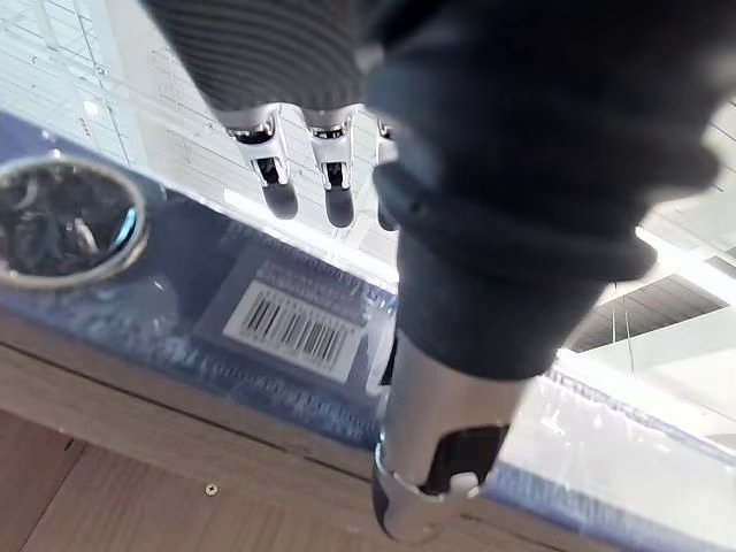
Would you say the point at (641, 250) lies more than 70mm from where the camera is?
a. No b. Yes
a.
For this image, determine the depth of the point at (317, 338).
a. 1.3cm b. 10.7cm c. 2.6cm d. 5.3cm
b.
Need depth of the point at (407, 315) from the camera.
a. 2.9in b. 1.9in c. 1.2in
a.
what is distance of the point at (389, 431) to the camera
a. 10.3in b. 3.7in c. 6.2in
b.
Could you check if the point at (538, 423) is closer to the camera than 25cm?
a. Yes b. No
a.
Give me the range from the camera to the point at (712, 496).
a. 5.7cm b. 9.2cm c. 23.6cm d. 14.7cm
d.
